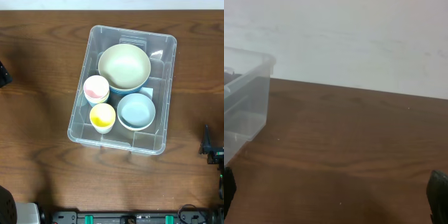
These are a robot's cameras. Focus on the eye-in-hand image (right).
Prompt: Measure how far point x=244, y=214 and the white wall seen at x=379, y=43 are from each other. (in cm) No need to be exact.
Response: 51

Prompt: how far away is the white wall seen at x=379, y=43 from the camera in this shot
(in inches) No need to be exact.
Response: 22

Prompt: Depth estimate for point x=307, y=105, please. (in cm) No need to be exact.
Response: 50

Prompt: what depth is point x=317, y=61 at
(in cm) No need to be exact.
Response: 59

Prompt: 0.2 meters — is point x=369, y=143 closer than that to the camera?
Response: no

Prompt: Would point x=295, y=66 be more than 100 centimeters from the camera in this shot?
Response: no

